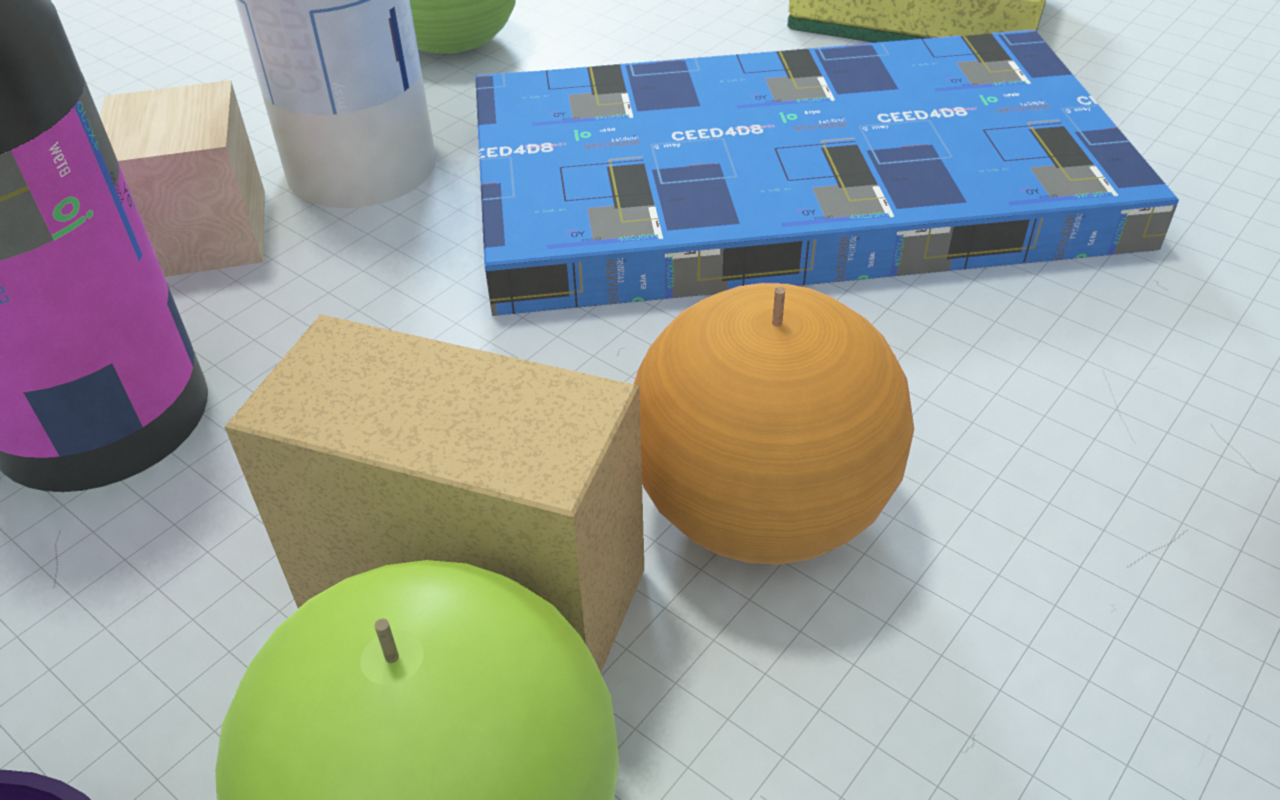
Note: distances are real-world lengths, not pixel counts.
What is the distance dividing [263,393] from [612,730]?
0.11 metres

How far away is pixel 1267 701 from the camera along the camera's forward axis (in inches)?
10.53

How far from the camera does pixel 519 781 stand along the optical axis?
19.2cm

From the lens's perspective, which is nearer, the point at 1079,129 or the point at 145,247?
the point at 145,247

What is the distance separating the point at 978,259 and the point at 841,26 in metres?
0.18

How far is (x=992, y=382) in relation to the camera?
0.35 meters

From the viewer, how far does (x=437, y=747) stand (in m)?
0.19

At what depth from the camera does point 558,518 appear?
22.5 cm

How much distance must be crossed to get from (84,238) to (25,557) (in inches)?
3.66

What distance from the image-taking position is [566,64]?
0.50 metres

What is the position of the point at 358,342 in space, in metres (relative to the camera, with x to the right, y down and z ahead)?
(-0.067, -0.014, 0.262)

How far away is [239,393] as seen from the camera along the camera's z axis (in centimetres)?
35.2

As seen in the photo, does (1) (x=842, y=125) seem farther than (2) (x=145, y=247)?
Yes

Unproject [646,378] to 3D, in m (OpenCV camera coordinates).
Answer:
(0.002, -0.005, 0.277)

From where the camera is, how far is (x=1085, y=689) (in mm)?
271

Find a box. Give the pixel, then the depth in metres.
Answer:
(447,469), 0.232 metres

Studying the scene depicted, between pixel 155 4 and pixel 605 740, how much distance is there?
49.6cm

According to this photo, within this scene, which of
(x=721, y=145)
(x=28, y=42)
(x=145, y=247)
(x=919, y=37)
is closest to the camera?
(x=28, y=42)
